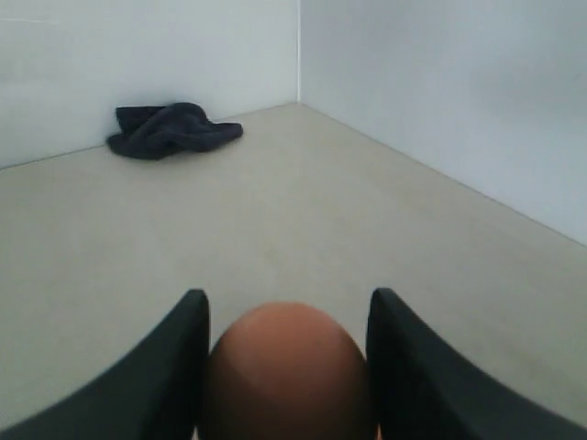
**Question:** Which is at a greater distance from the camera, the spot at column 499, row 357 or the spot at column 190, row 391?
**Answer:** The spot at column 499, row 357.

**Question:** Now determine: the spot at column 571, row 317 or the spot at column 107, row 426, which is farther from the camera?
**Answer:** The spot at column 571, row 317.

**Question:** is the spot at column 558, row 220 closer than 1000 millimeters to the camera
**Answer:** Yep.

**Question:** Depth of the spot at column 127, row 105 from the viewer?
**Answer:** 733 millimeters.

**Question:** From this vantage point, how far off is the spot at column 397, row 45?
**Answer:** 645 millimeters.

